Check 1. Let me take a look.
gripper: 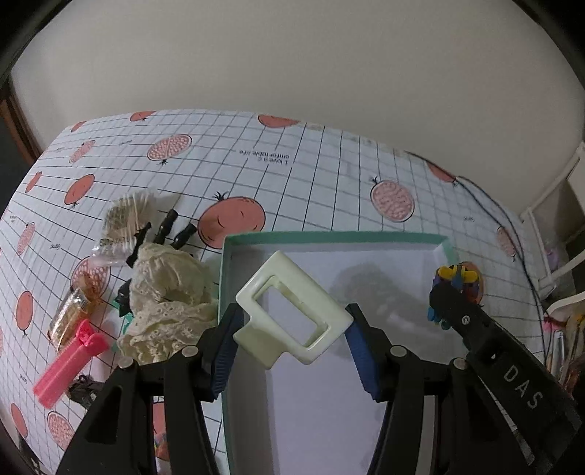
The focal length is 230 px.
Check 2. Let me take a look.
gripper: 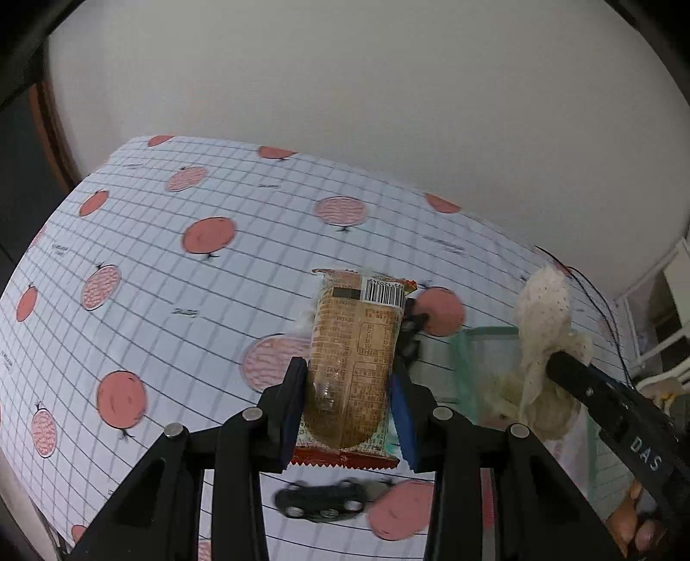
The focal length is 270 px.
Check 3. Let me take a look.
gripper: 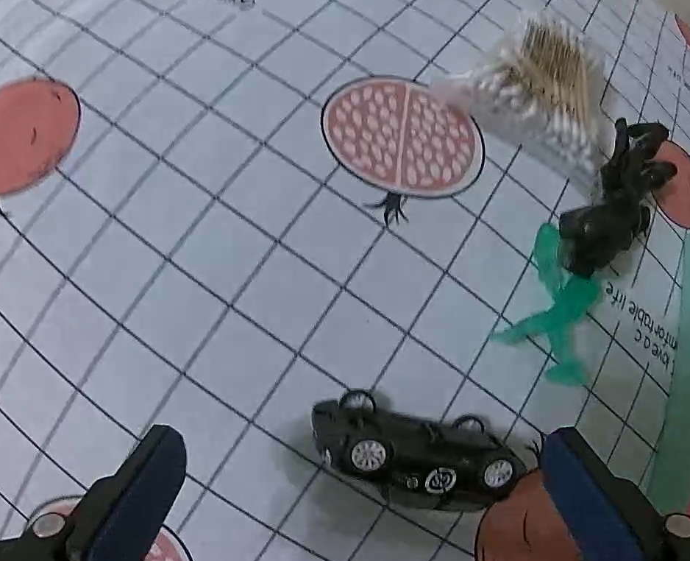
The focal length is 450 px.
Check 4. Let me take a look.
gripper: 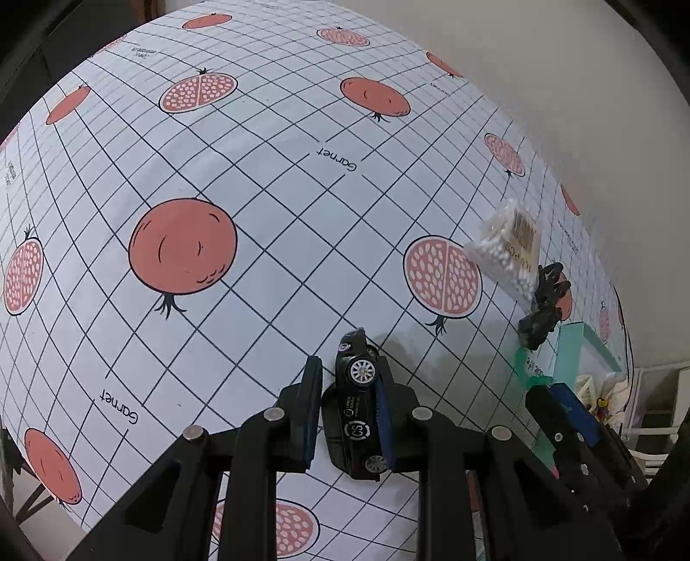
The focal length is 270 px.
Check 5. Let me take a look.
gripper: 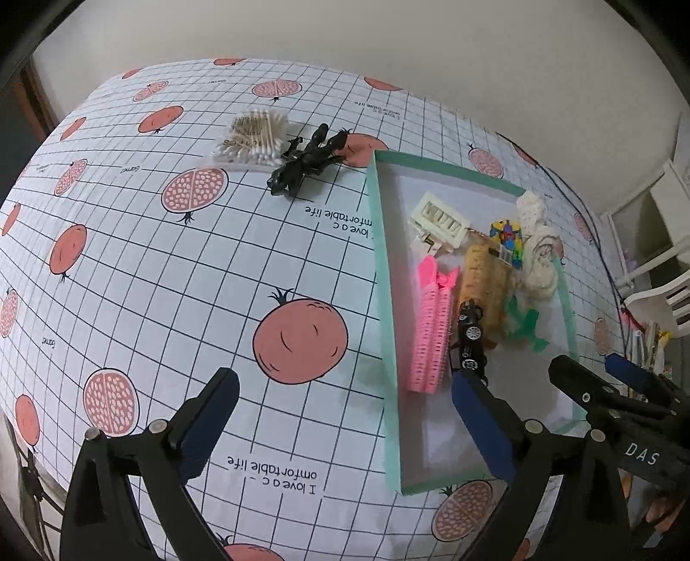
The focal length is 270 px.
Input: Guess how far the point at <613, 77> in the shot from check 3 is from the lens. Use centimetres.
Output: About 22.6 cm
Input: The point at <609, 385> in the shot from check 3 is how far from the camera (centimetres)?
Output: About 17.7 cm
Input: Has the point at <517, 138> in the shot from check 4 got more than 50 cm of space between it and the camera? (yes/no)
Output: No
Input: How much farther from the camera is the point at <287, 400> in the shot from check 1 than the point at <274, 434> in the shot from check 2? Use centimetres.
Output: 8.4 cm
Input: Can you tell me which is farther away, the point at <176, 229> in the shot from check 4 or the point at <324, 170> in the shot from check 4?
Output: The point at <324, 170> in the shot from check 4
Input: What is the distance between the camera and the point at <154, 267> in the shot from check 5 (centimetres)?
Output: About 18.1 cm
